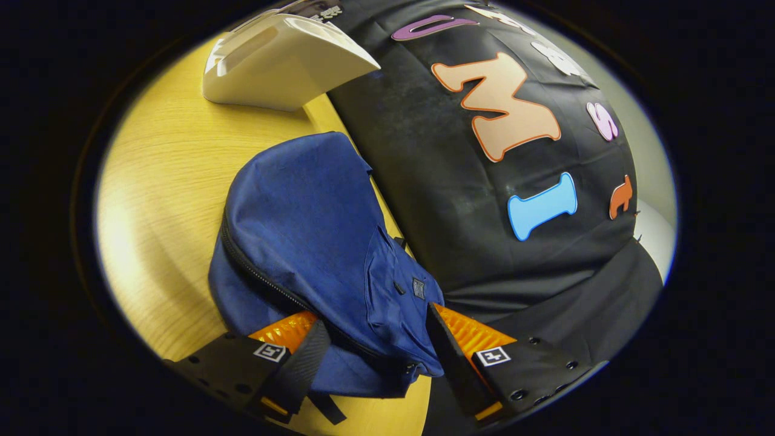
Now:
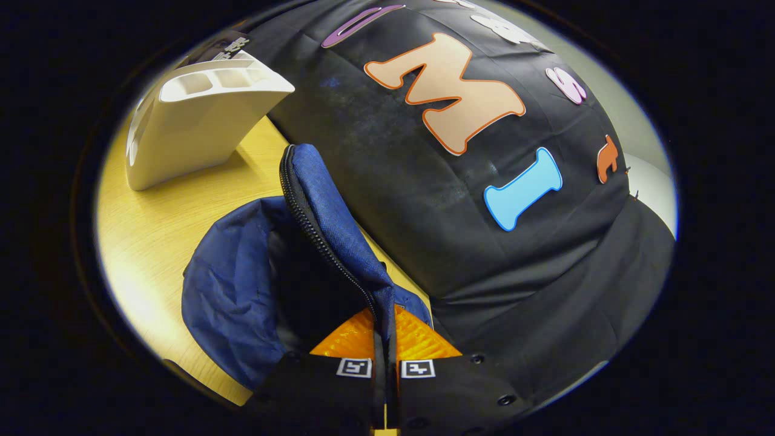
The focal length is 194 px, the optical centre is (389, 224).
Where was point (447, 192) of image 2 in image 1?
[476, 192]
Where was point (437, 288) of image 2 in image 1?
[444, 282]
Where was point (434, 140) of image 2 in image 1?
[477, 143]
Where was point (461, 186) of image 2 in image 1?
[490, 189]
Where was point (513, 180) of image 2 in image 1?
[535, 195]
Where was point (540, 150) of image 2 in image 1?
[564, 174]
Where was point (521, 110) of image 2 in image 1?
[556, 135]
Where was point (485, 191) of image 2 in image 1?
[509, 199]
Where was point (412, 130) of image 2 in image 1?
[460, 130]
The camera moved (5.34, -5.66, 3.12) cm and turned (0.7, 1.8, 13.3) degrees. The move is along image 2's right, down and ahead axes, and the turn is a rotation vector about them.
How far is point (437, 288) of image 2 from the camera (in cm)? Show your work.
Same point in image 1: (444, 282)
Lens distortion: too large to triangulate
Estimated depth ≈ 62.0 cm
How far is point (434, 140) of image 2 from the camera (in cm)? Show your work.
Same point in image 1: (477, 143)
Lens distortion: too large to triangulate
Estimated depth ≈ 44.0 cm
